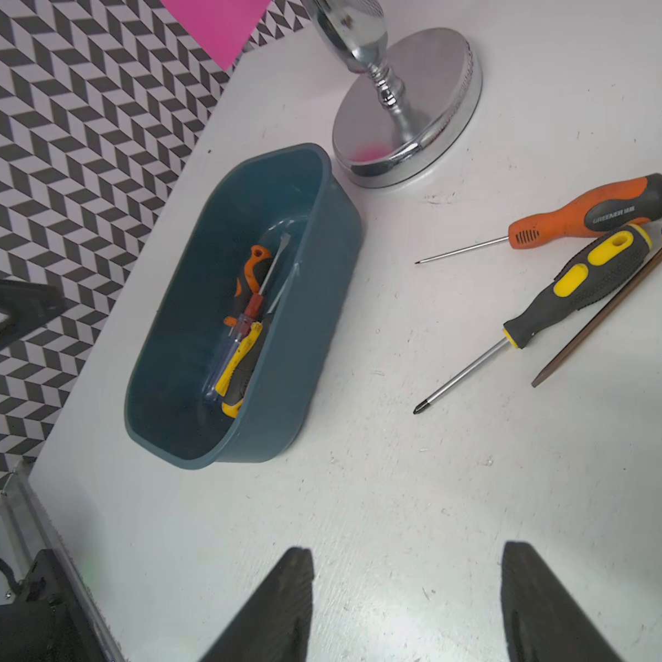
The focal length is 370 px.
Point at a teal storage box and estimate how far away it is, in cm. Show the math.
Pixel: (319, 321)
Edge pixels: (192, 469), (307, 142)
Apparent size = √((307 - 192)² + (469 - 142)²) = 347 px
Actual size ≈ 23.5 cm
Distance from the camera = focal length × actual size / apparent size = 370 × 23.5 / 347 = 25.1 cm
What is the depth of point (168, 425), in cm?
29.6
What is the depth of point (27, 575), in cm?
37.5
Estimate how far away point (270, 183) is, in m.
0.339
